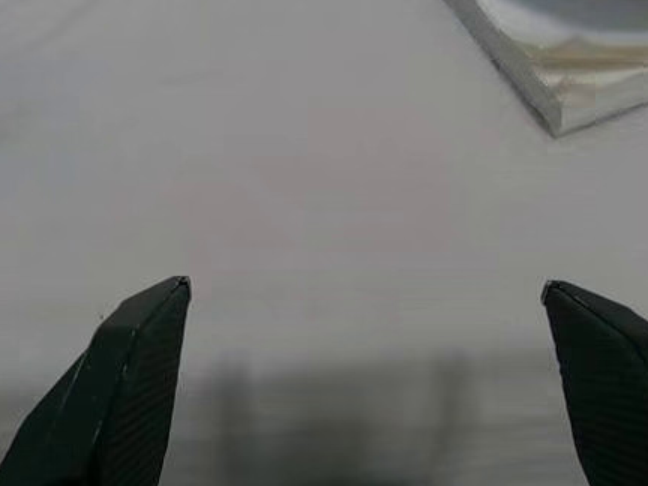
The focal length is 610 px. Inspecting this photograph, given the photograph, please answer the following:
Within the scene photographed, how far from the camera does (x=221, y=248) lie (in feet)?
0.791

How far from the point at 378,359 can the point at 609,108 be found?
0.137 meters

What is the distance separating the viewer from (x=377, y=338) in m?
0.226

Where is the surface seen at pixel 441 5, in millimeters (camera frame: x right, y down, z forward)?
(56, -113, 287)

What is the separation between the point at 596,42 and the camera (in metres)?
0.244

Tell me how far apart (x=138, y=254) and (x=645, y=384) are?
0.655 ft

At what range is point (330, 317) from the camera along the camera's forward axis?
8.97 inches

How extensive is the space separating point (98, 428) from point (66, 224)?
200mm

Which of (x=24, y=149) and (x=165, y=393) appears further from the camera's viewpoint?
(x=24, y=149)

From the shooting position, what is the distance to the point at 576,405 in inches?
3.99

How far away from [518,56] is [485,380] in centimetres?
13.3

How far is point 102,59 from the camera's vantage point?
0.291 metres

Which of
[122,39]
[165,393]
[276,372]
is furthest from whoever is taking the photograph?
[122,39]

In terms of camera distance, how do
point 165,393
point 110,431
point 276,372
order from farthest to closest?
point 276,372, point 165,393, point 110,431

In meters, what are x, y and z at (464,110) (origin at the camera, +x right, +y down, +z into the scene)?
(0.059, -0.056, 0.259)

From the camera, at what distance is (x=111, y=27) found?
30.0cm

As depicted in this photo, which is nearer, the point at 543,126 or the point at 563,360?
the point at 563,360

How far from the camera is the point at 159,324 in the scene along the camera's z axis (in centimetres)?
9.4

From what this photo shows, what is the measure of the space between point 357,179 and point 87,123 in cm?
12.7

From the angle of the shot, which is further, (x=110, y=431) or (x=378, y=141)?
(x=378, y=141)

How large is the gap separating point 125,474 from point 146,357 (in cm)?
1.6

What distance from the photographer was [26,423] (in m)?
0.073

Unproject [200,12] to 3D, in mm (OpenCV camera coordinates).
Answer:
(-62, -115, 300)
